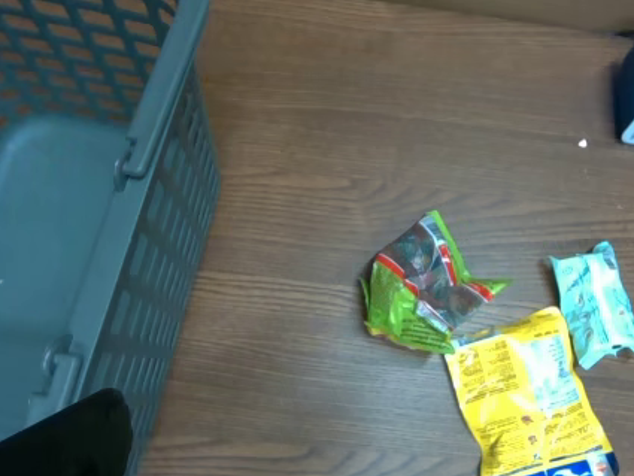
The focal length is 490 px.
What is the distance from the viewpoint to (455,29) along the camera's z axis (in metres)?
0.610

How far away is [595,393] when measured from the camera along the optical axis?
0.472 metres

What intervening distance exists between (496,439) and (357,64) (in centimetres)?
45.3

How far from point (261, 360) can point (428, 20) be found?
46.7 cm

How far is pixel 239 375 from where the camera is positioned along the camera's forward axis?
0.495m

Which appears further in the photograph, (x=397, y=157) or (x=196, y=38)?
(x=397, y=157)

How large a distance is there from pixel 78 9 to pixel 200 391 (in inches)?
13.58

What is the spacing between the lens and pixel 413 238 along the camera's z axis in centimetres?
50.3

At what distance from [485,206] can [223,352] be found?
0.326 m

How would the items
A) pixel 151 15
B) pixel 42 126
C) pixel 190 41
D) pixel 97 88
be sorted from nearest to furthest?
pixel 190 41
pixel 151 15
pixel 97 88
pixel 42 126

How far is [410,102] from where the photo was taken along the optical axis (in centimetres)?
58.1

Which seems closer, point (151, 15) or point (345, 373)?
point (151, 15)

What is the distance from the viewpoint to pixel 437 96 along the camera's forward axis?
0.582 m

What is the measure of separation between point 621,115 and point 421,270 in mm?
332

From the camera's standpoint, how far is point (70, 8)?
38.5 centimetres

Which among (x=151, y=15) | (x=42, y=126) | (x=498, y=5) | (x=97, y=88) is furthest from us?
(x=498, y=5)

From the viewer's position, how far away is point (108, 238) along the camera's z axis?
0.843 ft

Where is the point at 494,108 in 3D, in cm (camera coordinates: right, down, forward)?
(21.9, -16.0, 57.6)

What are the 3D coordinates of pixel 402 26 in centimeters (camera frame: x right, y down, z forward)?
(11.0, -27.1, 61.3)

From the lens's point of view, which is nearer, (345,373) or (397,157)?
(345,373)

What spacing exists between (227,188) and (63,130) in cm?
18.0

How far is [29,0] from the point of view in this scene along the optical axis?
0.389m

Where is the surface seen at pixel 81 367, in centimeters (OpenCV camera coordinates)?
(-10.4, 5.8, 23.0)
